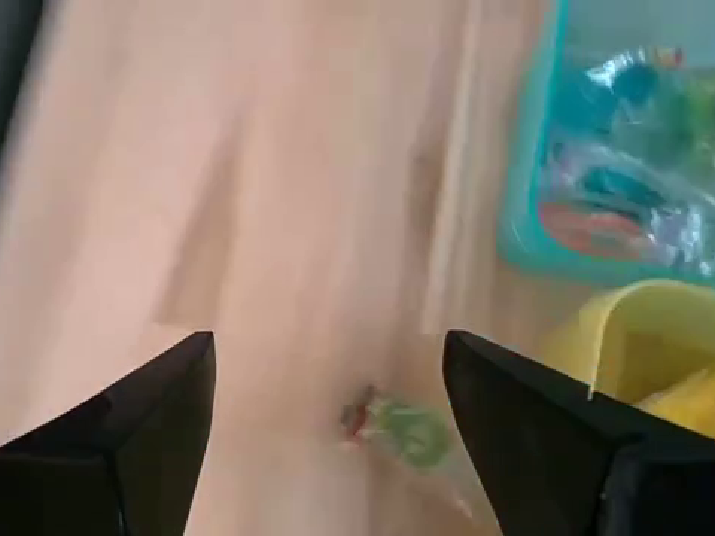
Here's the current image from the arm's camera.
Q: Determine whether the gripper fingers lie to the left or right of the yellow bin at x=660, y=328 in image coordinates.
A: left
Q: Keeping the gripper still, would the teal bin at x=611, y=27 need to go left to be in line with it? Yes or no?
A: yes
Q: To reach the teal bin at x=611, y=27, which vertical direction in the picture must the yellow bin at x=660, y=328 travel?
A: up
